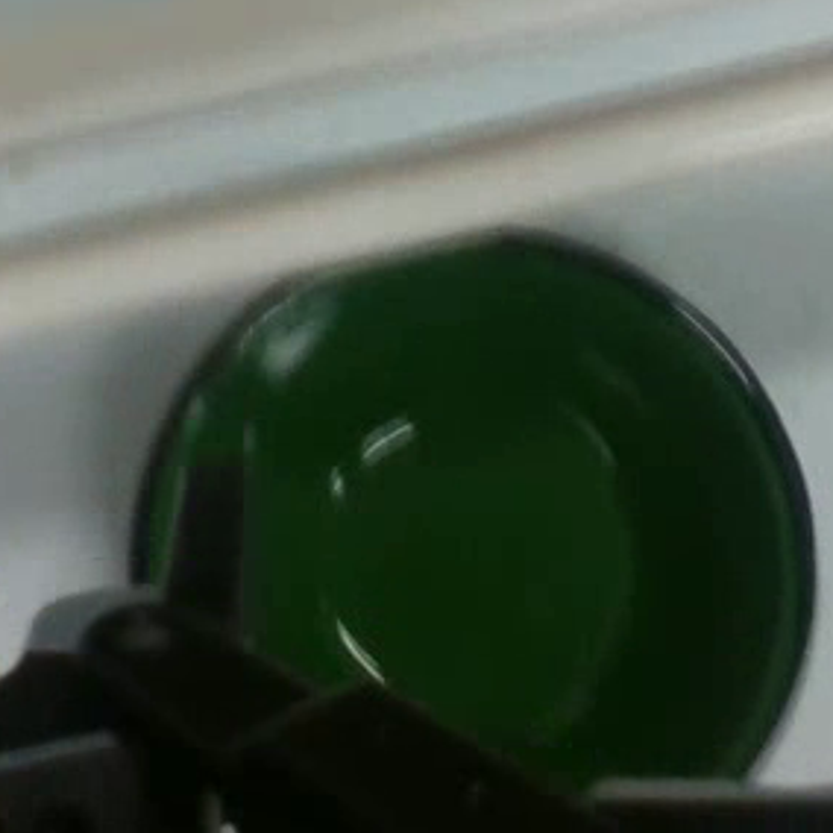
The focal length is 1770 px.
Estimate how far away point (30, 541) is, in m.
0.483
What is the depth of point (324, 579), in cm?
46.7
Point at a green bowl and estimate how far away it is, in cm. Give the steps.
Pixel: (523, 508)
Endpoints: (203, 363), (809, 618)
Size in pixels = sqrt((809 - 203)^2 + (618 - 363)^2) = 657 px
Actual size: about 16.2 cm
Depth = focal length * actual size / size in pixels = 1770 * 16.2 / 657 = 43.6 cm
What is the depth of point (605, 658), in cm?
45.7
